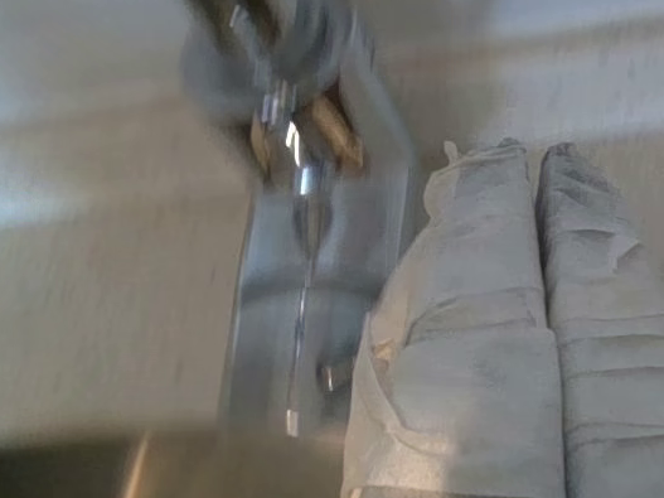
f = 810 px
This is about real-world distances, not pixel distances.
Distance between point (x=90, y=265) and point (x=149, y=85) please Answer: About 7.7 centimeters.
Can you tell me whether point (x=252, y=322) or point (x=90, y=265) is closer to the camera? Answer: Point (x=252, y=322).
Which is the more distant of point (x=143, y=313) and point (x=137, y=10)? Answer: Point (x=143, y=313).
How far is point (x=33, y=299) from me, looking through this camera? Answer: About 32.1 centimeters.
Please report the distance between the lens and point (x=149, y=85). Answer: About 28.5 centimeters.
